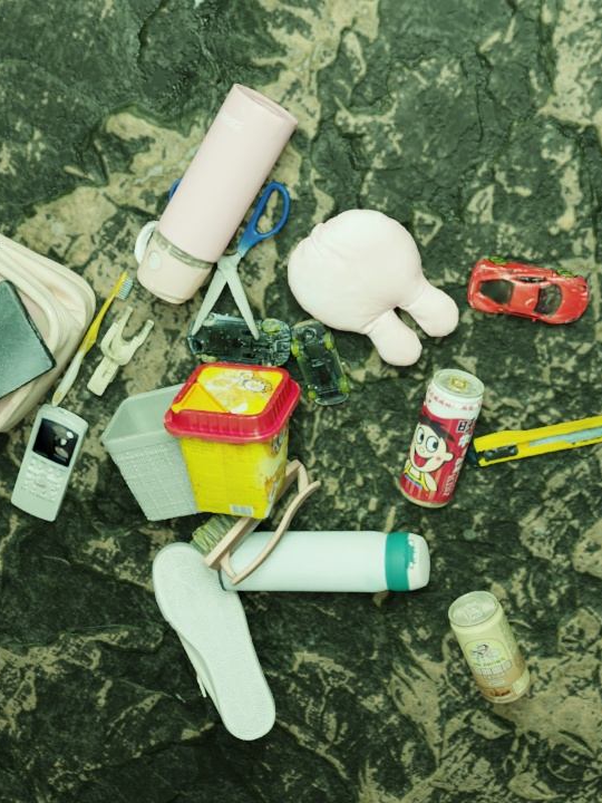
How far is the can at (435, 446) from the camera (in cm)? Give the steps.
Opposite edges: (463, 371), (419, 505)
Physical size across the line of sight ≈ 13.9 cm
Size in the image = √((463 − 419)² + (505 − 371)²) = 141 px
Focal length ≈ 1020 px
Depth = focal length × physical size ÷ size in the image = 1020 × 13.9 ÷ 141 = 100.6 cm
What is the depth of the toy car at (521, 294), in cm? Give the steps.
Opposite edges: (469, 280), (587, 304)
Physical size across the line of sight ≈ 11.0 cm
Size in the image = √((587 − 469)² + (304 − 280)²) = 120 px
Depth = focal length × physical size ÷ size in the image = 1020 × 11.0 ÷ 120 = 93.5 cm
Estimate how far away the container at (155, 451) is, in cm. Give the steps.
Opposite edges: (139, 393), (155, 520)
Physical size across the line of sight ≈ 13.5 cm
Size in the image = √((155 − 139)² + (520 − 393)²) = 128 px
Depth = focal length × physical size ÷ size in the image = 1020 × 13.5 ÷ 128 = 107.6 cm
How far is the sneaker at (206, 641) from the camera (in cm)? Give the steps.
Opposite edges: (170, 544), (265, 734)
Physical size across the line of sight ≈ 25.0 cm
Size in the image = √((265 − 170)² + (734 − 544)²) = 212 px
Depth = focal length × physical size ÷ size in the image = 1020 × 25.0 ÷ 212 = 120.3 cm
